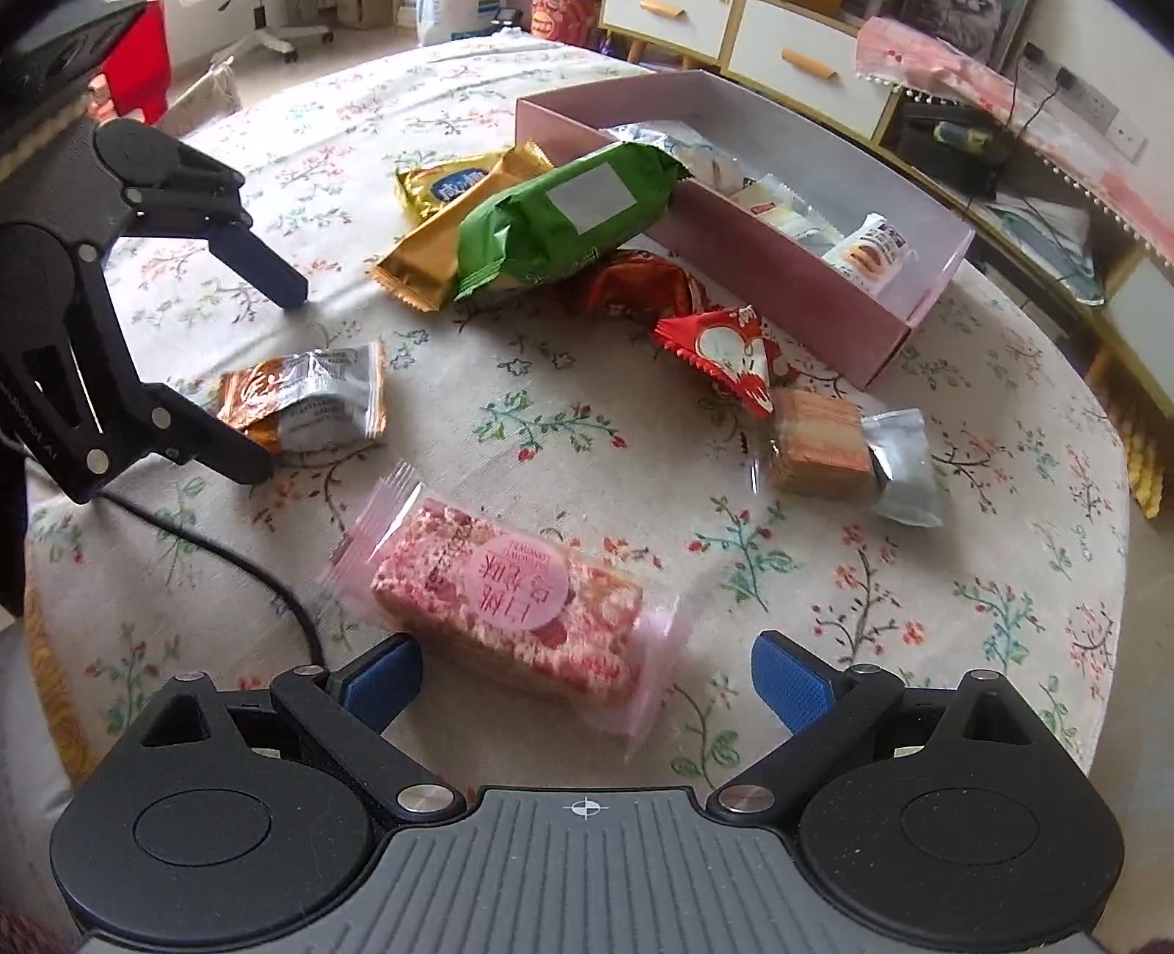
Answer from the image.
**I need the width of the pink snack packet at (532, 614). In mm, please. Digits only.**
41

